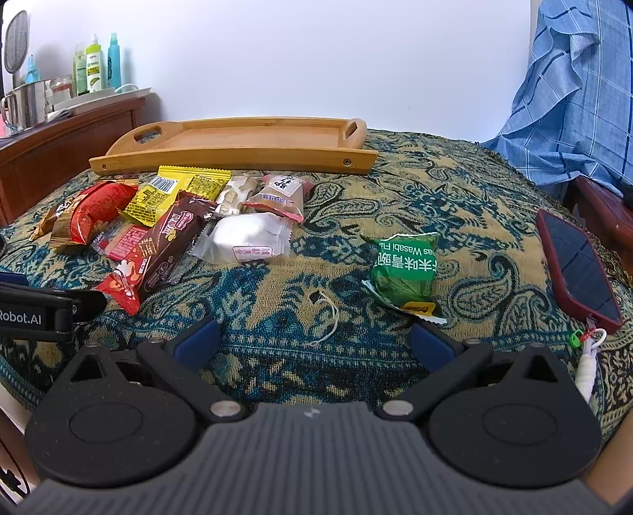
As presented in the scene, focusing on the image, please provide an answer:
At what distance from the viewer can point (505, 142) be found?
56.1 centimetres

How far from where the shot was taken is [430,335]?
4.31 inches

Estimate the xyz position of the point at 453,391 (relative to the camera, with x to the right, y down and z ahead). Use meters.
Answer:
(0.036, 0.035, 0.063)

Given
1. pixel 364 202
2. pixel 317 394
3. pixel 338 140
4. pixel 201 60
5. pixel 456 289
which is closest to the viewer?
pixel 317 394

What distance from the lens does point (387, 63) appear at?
58.8 cm

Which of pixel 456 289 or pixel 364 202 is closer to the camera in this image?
pixel 456 289

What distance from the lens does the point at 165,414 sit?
0.163 ft

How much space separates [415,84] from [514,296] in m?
0.64

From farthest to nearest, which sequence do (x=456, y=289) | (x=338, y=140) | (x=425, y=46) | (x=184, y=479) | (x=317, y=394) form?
(x=425, y=46)
(x=338, y=140)
(x=456, y=289)
(x=317, y=394)
(x=184, y=479)

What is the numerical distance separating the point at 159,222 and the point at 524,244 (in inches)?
11.57

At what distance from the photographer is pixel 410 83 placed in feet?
2.00

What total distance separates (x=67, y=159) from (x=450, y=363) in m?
0.64

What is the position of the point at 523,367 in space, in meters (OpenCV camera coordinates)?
(0.059, 0.032, 0.063)

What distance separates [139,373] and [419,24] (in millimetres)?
795

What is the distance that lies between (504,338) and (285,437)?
15.1 cm

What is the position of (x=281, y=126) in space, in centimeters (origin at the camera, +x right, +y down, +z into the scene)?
(-5.8, -22.9, 50.2)

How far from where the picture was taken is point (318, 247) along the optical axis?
19.8 cm

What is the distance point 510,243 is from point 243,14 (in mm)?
744

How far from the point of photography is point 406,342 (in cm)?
14.4

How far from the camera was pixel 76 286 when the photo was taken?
0.16m

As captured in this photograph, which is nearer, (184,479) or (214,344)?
(184,479)

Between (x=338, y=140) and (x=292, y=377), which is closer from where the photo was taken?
(x=292, y=377)

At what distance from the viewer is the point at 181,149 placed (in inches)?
11.72
